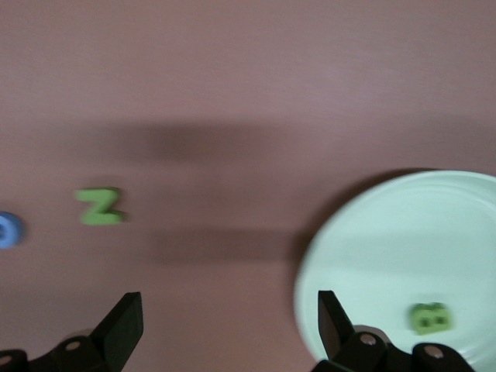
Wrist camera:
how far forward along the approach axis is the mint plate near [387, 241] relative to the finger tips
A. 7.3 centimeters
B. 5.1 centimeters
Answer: A. 7.3 centimeters
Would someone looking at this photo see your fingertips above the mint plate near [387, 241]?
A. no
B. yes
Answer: A. no
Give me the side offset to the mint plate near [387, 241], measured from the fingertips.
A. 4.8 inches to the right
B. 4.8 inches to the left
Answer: A. 4.8 inches to the right
